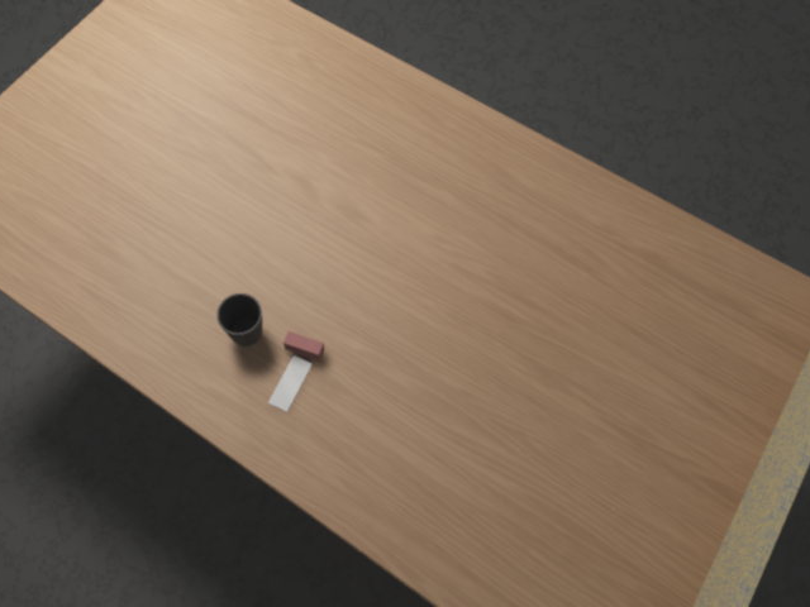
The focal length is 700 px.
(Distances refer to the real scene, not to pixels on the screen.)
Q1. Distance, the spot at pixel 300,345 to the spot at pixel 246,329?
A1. about 110 mm

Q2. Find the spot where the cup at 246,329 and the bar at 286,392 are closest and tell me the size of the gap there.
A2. about 66 mm

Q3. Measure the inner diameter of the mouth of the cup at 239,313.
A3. about 66 mm

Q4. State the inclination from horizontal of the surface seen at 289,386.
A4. about 0 degrees

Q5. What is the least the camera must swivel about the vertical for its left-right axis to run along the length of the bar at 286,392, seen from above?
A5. about 66 degrees

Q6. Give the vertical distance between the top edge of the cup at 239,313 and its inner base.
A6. about 79 mm

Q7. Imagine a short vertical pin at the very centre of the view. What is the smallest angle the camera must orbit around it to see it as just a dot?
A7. about 23 degrees

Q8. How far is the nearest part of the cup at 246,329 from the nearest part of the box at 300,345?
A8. about 43 mm

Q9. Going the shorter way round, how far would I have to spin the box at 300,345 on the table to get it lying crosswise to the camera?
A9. about 18 degrees

